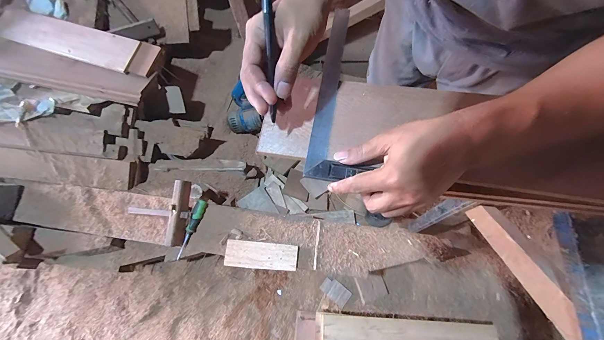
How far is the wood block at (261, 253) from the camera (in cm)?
76.1
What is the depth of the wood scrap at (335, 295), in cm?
98.8
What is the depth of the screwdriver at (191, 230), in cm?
80.9
